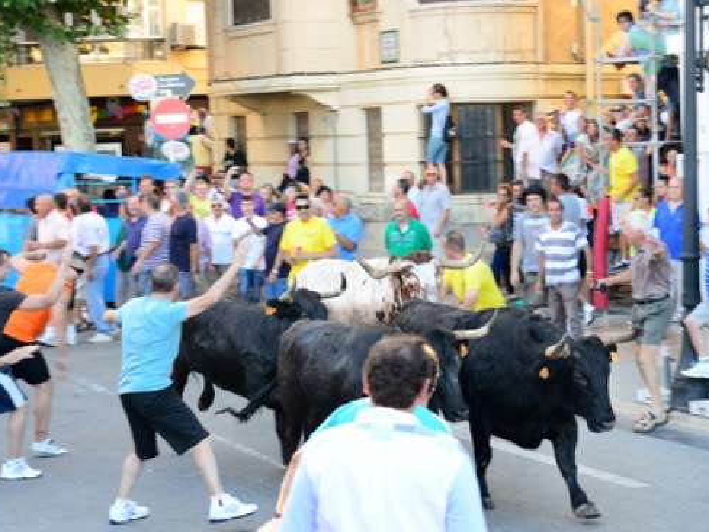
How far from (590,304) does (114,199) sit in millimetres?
8278

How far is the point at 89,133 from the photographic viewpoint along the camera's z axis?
2911 centimetres

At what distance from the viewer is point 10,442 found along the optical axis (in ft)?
36.8

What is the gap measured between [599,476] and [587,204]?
9005mm

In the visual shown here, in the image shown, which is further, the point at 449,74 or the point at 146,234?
the point at 449,74

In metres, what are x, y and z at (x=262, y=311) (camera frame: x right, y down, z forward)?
(-0.71, 0.35, 11.44)

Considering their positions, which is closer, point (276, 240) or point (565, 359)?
point (565, 359)

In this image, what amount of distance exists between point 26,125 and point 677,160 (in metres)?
29.0

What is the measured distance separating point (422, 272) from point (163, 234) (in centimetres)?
641

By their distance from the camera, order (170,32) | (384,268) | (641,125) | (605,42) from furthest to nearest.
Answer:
(170,32), (605,42), (641,125), (384,268)

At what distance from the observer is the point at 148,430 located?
31.7ft

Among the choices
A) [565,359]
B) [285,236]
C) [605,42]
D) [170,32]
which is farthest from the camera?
[170,32]

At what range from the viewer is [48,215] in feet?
59.8

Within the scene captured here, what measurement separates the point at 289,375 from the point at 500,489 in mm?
1750

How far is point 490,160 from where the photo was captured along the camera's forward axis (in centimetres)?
2703

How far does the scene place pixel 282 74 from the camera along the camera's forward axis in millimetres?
29348

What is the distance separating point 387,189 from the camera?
27837mm

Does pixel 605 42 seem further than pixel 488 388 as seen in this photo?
Yes

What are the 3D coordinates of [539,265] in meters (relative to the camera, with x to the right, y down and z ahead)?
(1.94, -0.01, 15.59)

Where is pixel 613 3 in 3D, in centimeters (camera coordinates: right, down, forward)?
(467, -472, 2678)

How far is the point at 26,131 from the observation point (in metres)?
44.1

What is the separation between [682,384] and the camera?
497 inches

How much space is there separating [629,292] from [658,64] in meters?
3.16
